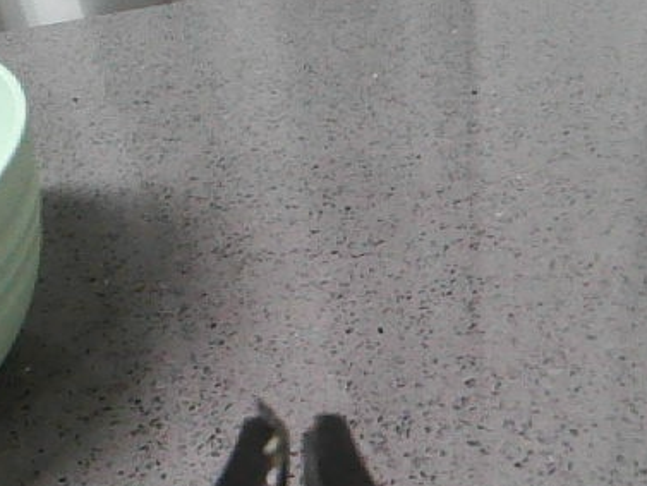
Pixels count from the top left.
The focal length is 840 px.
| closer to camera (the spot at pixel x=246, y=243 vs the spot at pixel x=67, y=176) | the spot at pixel x=246, y=243 |
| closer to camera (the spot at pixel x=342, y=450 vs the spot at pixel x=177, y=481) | the spot at pixel x=342, y=450 |
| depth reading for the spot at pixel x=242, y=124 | 439 millimeters |
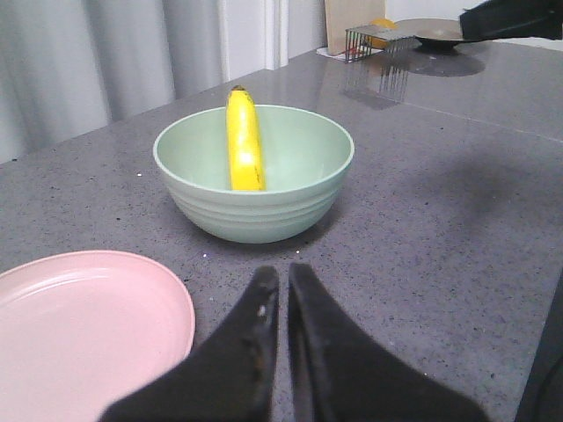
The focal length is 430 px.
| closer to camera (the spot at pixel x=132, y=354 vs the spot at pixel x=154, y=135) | the spot at pixel x=132, y=354 |
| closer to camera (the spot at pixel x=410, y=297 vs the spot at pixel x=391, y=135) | the spot at pixel x=410, y=297 |
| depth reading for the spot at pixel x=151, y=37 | 715 millimeters |
